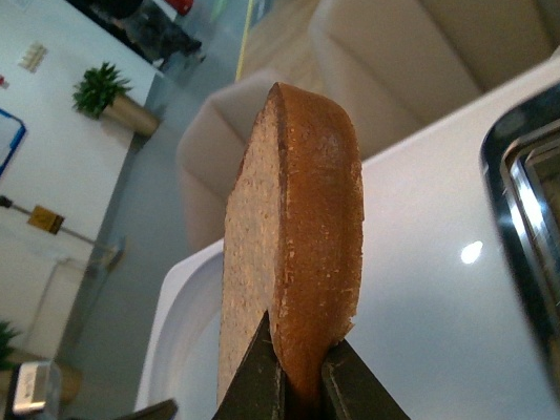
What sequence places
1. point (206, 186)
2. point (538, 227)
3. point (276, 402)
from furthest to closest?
point (206, 186) > point (538, 227) > point (276, 402)

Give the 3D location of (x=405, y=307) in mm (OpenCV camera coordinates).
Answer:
(156, 122, 525)

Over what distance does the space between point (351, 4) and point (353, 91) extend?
0.14 metres

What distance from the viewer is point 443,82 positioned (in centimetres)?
78.1

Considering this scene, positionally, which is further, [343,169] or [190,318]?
[190,318]

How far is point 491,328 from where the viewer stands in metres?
0.44

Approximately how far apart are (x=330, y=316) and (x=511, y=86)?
619 mm

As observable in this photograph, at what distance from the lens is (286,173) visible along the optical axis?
3.41 inches

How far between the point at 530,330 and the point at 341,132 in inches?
8.61

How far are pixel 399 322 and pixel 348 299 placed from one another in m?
0.47

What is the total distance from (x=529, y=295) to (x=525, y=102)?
15.0 centimetres

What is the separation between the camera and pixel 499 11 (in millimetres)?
708

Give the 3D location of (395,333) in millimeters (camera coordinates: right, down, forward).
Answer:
(142, 152, 515)

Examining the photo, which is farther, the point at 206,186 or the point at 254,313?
the point at 206,186

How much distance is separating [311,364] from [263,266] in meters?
0.03

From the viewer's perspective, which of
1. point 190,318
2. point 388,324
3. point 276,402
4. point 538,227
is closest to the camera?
point 276,402

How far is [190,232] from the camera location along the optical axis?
0.97m

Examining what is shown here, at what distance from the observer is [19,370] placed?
31.3 cm

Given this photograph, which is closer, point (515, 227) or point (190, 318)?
point (515, 227)

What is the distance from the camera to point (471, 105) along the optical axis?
0.61 meters

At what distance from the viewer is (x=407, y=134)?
780 mm

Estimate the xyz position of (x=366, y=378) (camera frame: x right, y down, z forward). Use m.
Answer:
(0.015, 0.030, 0.073)

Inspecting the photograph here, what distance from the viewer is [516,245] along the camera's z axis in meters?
0.28
